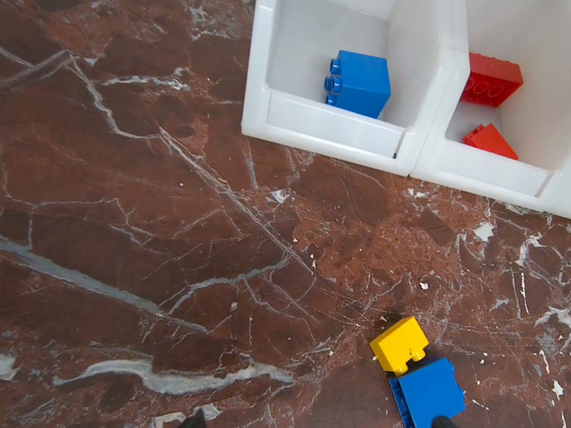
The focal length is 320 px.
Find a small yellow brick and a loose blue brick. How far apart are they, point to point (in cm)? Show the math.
Small yellow brick: at (400, 344), depth: about 20.6 cm
Loose blue brick: at (430, 393), depth: about 20.2 cm
Gap across the image: about 3.3 cm
Depth gap = 20.6 - 20.2 = 0.4 cm
Distance = sqrt(gap across the image^2 + depth gap^2) = sqrt(3.3^2 + 0.4^2) = 3.3 cm
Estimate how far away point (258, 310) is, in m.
0.204
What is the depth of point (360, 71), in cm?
23.5
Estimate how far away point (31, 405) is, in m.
0.162
